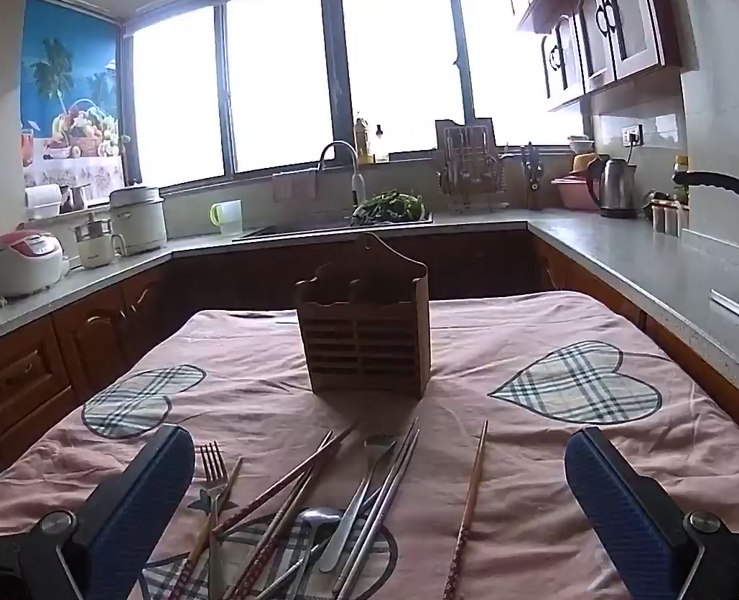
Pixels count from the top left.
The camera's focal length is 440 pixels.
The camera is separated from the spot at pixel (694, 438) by 32 centimeters.
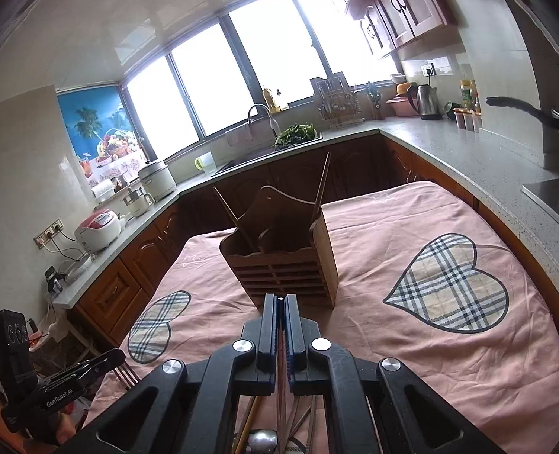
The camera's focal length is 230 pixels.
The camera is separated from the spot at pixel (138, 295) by 106 centimeters.
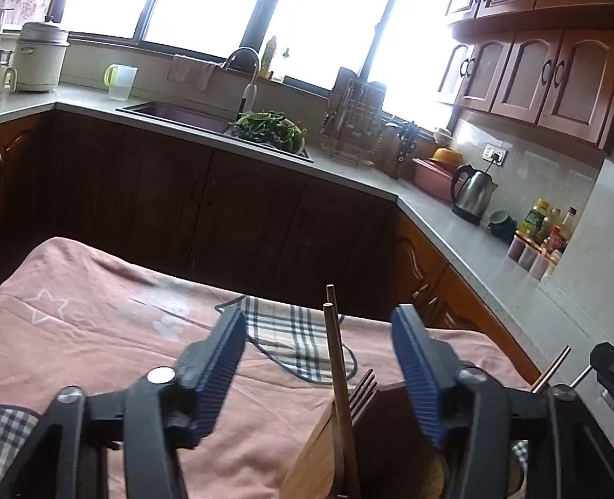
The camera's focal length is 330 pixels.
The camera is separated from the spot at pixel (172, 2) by 140 centimeters.
